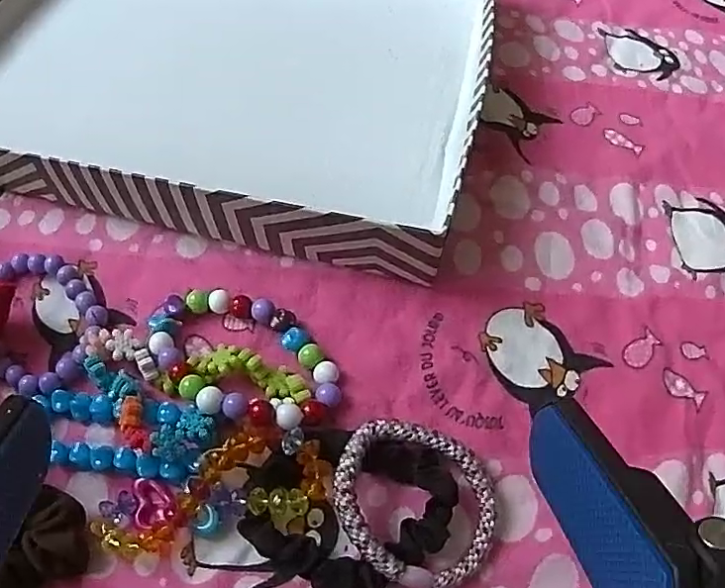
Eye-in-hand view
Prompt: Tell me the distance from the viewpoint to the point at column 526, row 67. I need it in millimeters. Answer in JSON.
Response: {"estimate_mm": 324}

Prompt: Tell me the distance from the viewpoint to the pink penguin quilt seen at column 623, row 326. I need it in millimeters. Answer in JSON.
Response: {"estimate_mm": 240}

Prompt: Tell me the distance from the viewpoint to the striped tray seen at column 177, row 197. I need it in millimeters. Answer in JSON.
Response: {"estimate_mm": 232}

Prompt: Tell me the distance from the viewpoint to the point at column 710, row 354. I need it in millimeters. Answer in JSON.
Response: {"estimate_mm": 232}

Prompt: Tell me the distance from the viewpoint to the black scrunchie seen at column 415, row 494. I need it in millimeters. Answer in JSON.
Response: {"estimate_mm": 207}

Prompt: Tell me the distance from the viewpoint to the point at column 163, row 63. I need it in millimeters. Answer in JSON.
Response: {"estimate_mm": 321}

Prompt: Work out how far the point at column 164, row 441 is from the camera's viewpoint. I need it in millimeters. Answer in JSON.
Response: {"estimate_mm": 198}

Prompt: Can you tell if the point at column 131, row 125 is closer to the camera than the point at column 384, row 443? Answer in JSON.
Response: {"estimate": false}

